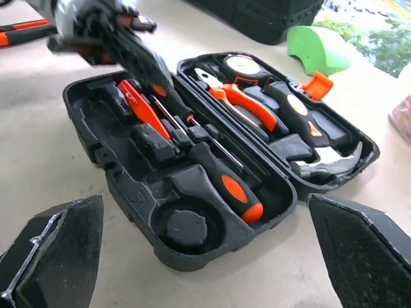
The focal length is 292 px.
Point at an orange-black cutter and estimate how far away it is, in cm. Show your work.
Position in the image: (9, 33)
Edge pixels: (9, 25), (12, 46)
Span in the image = √((12 − 9)² + (46 − 25)²) = 21 px
True span ≈ 2.9 cm
Distance from the camera = focal length × true span ÷ span in the image = 292 × 2.9 ÷ 21 = 40.3 cm
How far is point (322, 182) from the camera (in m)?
0.278
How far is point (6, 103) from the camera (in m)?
0.314
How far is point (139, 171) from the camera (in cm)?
26.4
